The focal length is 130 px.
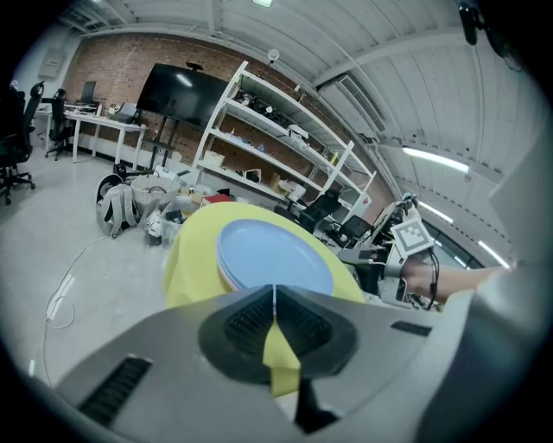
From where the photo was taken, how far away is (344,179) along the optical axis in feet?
7.092

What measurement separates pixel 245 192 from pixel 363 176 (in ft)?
9.841

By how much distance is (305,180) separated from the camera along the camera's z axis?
1986 mm

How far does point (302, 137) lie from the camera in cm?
165.9

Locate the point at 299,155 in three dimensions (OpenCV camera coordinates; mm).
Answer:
(487, -1303, 2381)

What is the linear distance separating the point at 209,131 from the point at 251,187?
1.245 m

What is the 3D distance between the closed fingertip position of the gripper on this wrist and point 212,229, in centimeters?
24.5

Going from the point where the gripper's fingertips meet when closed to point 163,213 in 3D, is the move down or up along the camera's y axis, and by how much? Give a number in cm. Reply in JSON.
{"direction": "up", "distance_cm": 11.7}

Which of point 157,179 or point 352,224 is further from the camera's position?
point 352,224

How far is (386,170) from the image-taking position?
2672 millimetres

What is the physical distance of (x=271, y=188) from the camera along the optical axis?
6.738 feet

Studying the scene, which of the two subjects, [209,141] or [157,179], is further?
[209,141]

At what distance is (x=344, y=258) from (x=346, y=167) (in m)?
3.195

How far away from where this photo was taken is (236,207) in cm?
47.9

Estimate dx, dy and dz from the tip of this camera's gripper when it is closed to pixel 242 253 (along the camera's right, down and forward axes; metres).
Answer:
(-0.073, 0.012, 0.143)

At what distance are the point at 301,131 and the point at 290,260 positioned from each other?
190.3 cm

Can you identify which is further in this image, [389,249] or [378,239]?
[378,239]

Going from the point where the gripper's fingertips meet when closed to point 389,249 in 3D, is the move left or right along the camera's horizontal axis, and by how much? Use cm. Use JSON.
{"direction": "right", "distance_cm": 21.0}

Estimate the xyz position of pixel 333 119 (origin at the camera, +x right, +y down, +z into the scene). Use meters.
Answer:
(1.193, -2.077, 2.136)

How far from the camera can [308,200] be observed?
288.1cm

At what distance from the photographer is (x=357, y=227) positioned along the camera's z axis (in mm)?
2232

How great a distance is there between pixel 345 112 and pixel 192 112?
8.283ft

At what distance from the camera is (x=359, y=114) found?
1666mm

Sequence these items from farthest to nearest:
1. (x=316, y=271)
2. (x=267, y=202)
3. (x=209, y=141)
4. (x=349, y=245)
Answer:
(x=267, y=202)
(x=349, y=245)
(x=209, y=141)
(x=316, y=271)

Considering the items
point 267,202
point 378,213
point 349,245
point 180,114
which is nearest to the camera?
point 180,114

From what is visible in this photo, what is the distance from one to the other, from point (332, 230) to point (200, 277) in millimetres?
2430

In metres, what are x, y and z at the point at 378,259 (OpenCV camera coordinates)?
(0.202, 0.073, 0.209)
